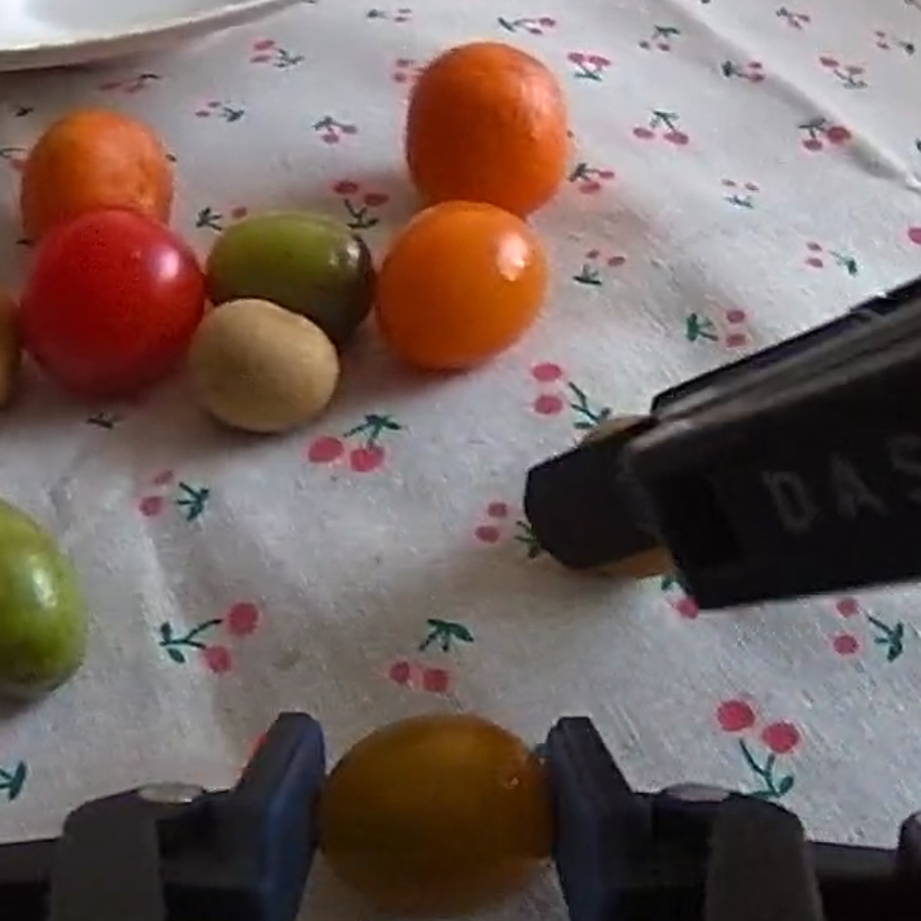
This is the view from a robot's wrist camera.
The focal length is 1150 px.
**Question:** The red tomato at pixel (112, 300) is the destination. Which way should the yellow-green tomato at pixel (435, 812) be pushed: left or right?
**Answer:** left

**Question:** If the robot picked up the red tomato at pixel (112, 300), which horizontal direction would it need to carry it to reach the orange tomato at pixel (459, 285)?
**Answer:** right

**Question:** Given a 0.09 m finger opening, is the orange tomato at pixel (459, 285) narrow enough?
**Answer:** Yes.

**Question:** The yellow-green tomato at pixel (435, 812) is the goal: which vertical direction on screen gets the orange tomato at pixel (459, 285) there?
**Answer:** down

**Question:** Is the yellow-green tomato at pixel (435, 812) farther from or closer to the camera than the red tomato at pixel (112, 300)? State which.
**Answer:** closer

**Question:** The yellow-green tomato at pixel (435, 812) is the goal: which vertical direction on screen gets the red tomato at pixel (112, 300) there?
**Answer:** down

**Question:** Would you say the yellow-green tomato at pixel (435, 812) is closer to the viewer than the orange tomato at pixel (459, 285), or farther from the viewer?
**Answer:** closer

